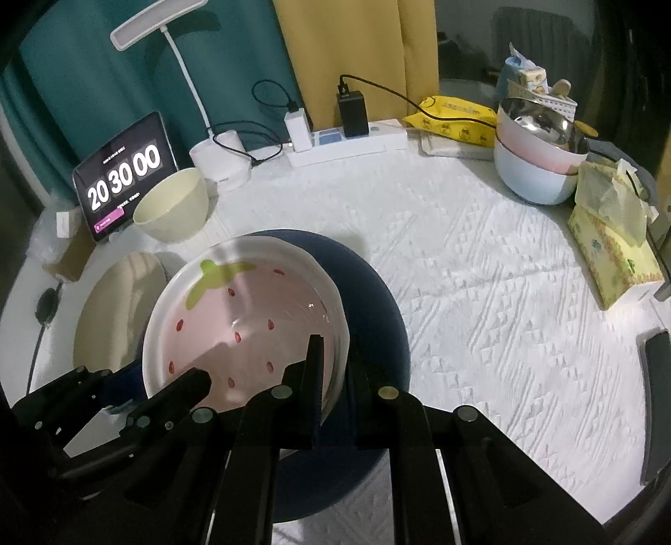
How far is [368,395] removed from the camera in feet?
0.260

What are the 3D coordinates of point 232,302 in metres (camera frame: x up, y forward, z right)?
(-0.019, 0.162, -0.066)

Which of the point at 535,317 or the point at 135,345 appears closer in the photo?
the point at 535,317

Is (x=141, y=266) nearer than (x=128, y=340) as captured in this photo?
No

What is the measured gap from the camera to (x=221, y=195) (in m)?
0.370

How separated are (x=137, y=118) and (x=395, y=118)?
0.507 meters

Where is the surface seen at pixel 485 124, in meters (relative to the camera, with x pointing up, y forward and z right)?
(0.199, 0.258, 0.205)

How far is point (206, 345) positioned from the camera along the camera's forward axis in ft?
0.505

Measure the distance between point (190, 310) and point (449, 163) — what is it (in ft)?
1.149

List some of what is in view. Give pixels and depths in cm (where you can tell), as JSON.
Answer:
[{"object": "dark blue plate", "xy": [378, 302]}, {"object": "power strip", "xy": [348, 143], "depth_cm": 34.7}, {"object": "cream plate", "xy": [113, 319], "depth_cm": 25.0}, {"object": "cream bowl", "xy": [172, 206]}, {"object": "clock", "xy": [126, 172], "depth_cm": 34.5}, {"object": "phone", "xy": [656, 398]}]

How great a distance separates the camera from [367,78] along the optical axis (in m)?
0.310

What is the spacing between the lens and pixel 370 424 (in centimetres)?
6.8

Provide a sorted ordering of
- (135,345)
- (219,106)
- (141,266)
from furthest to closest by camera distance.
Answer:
(219,106) > (141,266) > (135,345)

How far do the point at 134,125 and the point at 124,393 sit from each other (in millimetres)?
482

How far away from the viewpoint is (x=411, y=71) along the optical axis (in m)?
0.292

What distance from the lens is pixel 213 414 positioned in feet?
0.214

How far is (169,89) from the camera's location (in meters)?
0.296

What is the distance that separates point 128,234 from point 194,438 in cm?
48.7
